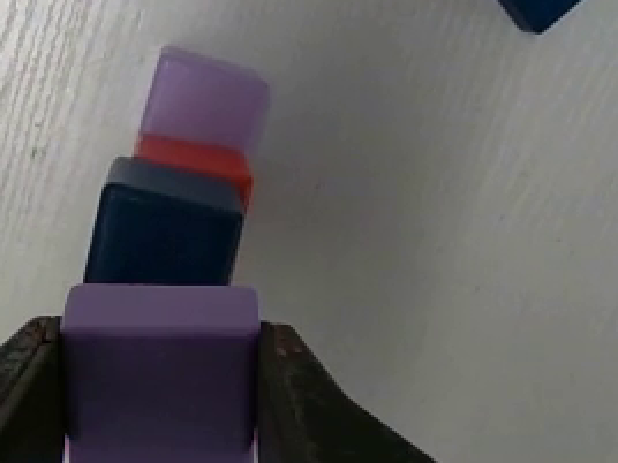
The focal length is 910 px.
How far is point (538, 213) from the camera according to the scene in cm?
29.4

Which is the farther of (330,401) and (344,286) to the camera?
(344,286)

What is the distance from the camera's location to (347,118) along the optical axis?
27.6cm

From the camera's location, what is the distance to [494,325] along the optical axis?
0.30m

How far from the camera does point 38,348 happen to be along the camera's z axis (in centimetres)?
12.4

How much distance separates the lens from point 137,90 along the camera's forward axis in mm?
264

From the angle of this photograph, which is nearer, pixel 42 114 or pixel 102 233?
pixel 102 233

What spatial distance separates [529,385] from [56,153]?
0.563ft

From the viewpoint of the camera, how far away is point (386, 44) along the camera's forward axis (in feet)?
0.89

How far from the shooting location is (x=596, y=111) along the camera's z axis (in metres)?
0.29

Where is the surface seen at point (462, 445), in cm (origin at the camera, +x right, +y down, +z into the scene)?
(5.1, 7.2, 31.3)

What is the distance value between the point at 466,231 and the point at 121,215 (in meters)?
0.14

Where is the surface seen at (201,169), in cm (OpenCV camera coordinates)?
(-2.6, -1.5, 21.4)

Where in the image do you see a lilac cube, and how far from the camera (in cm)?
(208, 100), 23.9 cm

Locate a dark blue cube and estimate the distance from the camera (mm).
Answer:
[162,236], 186 mm

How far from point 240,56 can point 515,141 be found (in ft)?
0.29

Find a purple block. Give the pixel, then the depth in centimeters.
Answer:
(162, 408), 13.8 centimeters

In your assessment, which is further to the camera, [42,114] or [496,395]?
[496,395]

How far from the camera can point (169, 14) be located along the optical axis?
0.26m

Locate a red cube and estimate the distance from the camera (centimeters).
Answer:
(208, 164), 22.1 centimeters

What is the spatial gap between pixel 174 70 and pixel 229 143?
24 millimetres
